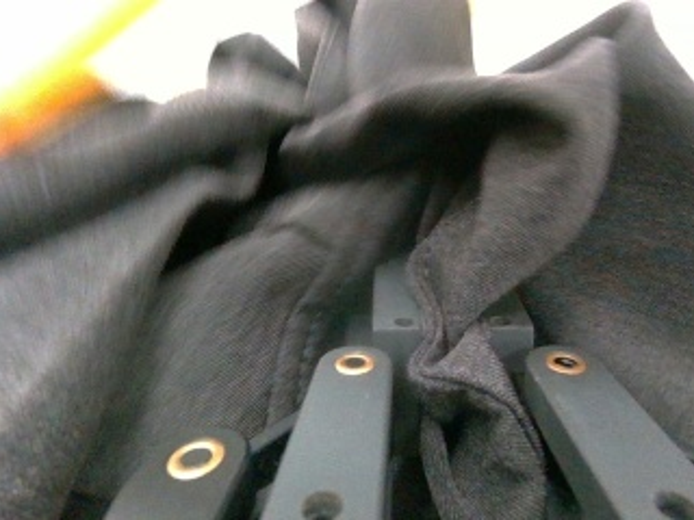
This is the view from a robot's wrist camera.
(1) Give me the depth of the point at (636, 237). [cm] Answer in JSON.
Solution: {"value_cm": 8.9}
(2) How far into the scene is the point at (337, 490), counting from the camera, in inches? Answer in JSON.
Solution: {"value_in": 2.0}
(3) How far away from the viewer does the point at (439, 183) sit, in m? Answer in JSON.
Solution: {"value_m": 0.096}
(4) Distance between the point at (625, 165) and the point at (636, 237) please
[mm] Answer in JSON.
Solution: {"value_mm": 15}
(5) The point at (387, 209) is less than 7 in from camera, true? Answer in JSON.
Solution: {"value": true}
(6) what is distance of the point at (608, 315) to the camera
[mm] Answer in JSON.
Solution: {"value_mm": 89}
